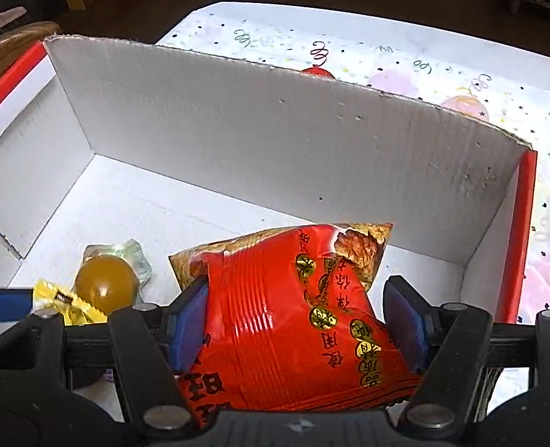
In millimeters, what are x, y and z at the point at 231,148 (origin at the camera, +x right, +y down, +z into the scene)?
(-25, -42, 252)

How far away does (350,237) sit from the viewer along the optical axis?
0.149 meters

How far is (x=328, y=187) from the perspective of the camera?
244 millimetres

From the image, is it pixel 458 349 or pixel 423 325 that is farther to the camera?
pixel 423 325

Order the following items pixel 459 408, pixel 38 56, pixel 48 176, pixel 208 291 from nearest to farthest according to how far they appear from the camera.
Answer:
pixel 459 408
pixel 208 291
pixel 38 56
pixel 48 176

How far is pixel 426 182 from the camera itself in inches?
8.24

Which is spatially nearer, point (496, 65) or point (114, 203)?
point (114, 203)

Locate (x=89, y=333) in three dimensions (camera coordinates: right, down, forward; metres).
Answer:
(-0.040, 0.024, 0.090)

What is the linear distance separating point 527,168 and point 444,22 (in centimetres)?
167.2

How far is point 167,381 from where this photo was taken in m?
0.069

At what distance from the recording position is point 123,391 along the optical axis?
67mm

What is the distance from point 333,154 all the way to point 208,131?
0.244ft

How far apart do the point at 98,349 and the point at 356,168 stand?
0.166 metres

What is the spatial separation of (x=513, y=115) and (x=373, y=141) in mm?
185

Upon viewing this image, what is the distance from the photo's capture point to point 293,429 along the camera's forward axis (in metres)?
0.057

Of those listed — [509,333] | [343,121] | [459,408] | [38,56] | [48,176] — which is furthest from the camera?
[48,176]

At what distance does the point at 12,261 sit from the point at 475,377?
29.2cm

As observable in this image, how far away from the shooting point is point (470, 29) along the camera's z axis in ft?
4.938

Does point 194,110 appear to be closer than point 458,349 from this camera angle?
No

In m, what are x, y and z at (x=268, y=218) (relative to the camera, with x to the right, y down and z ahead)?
(-0.004, -0.003, 0.282)

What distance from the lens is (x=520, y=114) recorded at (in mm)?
312

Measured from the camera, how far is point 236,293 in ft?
0.437

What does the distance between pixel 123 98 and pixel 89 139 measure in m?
0.073
